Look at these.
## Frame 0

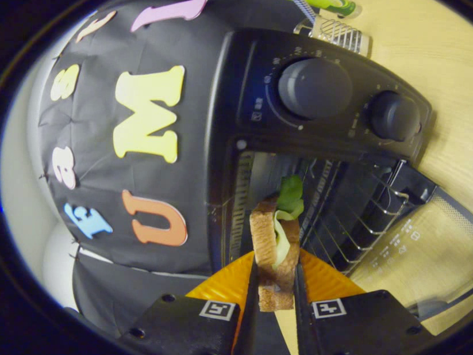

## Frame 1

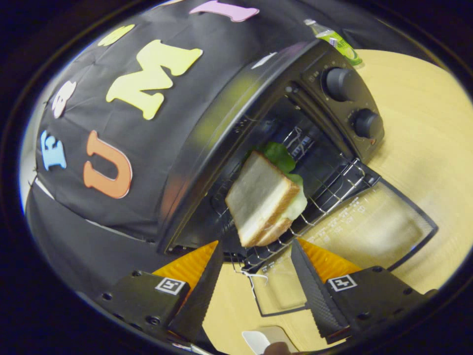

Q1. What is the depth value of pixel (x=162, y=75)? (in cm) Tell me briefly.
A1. 42.6 cm or so.

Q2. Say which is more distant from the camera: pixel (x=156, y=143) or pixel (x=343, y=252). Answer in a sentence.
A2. It's pixel (x=156, y=143).

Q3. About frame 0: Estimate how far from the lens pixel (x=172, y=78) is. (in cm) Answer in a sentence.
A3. It's roughly 50.7 cm from the lens.

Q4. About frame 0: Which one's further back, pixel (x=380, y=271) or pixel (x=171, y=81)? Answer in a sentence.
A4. The more distant is pixel (x=171, y=81).

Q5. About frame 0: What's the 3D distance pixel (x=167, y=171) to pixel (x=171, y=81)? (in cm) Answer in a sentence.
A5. I'd say 36.1 cm.

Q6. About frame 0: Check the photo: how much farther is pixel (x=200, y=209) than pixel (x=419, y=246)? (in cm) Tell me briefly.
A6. 59.5 cm.

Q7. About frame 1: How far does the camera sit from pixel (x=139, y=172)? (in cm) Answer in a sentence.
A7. Pixel (x=139, y=172) sits about 58.3 cm away.

